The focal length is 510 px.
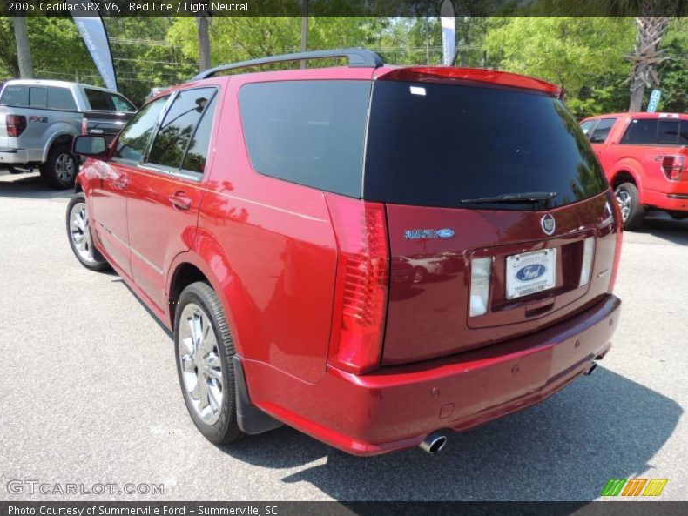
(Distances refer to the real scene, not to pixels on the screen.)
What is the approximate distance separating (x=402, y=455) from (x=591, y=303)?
125 cm

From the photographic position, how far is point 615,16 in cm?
1564

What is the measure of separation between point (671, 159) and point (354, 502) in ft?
24.6

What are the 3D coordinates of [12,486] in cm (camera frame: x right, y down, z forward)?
(-149, 103, 231)

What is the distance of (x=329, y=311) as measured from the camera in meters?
1.88

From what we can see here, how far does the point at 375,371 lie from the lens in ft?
6.05

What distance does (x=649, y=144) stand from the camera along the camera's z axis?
837cm

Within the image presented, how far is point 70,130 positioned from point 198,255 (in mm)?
9604

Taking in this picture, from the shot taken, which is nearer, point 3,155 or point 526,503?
point 526,503

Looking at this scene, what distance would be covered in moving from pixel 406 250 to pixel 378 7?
29.9 m

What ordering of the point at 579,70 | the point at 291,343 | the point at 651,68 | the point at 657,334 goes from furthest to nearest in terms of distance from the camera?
the point at 579,70, the point at 651,68, the point at 657,334, the point at 291,343

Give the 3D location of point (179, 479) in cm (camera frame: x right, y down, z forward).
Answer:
(-77, 103, 240)

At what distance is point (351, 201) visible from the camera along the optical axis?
6.09ft

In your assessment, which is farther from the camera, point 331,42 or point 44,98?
point 331,42

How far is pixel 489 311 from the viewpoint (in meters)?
2.05

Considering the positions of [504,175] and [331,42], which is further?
[331,42]

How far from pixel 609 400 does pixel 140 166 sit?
11.2 ft

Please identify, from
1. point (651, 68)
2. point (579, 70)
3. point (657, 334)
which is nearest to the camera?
point (657, 334)

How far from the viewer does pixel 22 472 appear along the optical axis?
7.87 ft

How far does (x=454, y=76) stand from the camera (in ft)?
7.11

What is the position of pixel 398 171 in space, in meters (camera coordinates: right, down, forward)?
(0.20, -0.32, 1.90)

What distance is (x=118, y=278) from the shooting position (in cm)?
525

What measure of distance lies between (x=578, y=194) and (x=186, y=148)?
7.01ft
